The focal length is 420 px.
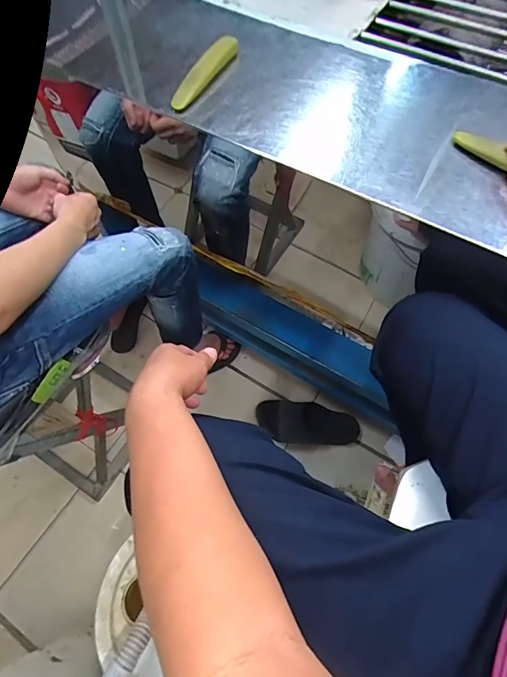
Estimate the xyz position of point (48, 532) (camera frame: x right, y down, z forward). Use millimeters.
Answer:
(-500, 473, 1025)

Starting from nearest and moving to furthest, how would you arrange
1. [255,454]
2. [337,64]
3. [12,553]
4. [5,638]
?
[255,454], [337,64], [5,638], [12,553]

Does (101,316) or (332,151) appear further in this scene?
(101,316)

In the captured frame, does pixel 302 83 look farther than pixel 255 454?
Yes

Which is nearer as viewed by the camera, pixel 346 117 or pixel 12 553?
pixel 346 117

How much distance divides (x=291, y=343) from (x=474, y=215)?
1.859ft

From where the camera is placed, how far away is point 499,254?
1.584 ft

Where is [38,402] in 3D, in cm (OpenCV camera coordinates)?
(-32.6, 9.7, 63.6)

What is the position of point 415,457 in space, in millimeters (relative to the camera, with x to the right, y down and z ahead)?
(210, 154, 544)

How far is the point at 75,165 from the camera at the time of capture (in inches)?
45.44

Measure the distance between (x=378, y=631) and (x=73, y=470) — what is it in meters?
0.974

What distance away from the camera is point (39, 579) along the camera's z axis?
98.9cm

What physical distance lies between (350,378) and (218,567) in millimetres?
774

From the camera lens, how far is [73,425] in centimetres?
81.6

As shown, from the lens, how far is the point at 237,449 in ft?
1.258

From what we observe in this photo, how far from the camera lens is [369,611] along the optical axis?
0.330 metres

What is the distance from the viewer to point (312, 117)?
1.927 ft

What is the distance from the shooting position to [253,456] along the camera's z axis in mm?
387

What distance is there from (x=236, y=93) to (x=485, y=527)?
632 mm

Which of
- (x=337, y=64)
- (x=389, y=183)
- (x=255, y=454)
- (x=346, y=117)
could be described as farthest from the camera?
(x=337, y=64)

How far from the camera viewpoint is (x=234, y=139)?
58.1 centimetres

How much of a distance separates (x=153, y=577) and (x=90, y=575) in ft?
3.133

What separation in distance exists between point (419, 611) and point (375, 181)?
461 mm
